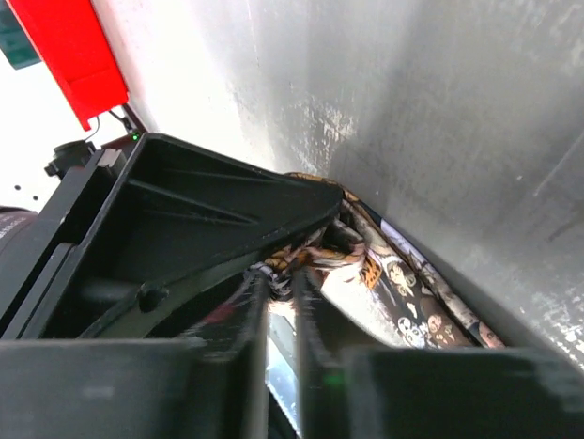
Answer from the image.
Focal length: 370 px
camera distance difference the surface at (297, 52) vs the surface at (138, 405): 4.0 in.
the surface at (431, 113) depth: 3.8 in.
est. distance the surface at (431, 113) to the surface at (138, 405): 3.7 in.
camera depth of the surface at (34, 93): 27.9 in.
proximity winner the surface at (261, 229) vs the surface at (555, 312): The surface at (555, 312).
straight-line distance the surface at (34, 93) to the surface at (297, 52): 30.9 in.
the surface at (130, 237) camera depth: 5.1 in.
